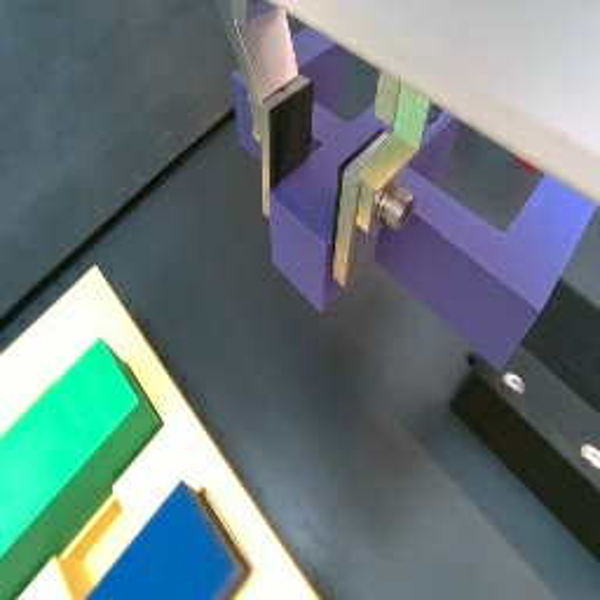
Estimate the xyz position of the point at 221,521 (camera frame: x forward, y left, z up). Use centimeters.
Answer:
(17.6, 3.4, -7.9)

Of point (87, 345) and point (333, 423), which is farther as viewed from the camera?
point (333, 423)

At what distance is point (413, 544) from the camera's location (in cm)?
21.4

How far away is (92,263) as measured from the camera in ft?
1.01

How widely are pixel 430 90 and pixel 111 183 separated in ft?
1.00

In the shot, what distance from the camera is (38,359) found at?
0.700 feet

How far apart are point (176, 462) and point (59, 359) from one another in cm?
8.9

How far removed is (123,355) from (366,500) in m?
0.16

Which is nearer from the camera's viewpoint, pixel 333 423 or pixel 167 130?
pixel 333 423

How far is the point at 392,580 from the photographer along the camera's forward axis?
8.19 inches

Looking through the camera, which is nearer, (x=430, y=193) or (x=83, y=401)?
(x=430, y=193)

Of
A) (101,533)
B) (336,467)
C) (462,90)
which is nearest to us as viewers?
(462,90)

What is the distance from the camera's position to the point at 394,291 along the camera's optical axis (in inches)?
10.93

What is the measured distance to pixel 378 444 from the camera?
237 millimetres

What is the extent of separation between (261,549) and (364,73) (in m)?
0.34

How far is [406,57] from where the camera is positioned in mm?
69

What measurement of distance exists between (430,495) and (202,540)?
0.469 ft

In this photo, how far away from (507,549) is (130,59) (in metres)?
0.38

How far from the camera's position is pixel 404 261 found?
0.16m

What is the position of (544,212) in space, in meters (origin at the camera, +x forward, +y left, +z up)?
(0.146, -0.101, 0.027)

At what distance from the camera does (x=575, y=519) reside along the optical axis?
7.92 inches

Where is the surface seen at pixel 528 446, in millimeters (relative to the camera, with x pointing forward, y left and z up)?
(199, -129, -59)

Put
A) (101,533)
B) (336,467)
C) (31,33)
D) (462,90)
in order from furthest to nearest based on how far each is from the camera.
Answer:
(31,33)
(336,467)
(101,533)
(462,90)
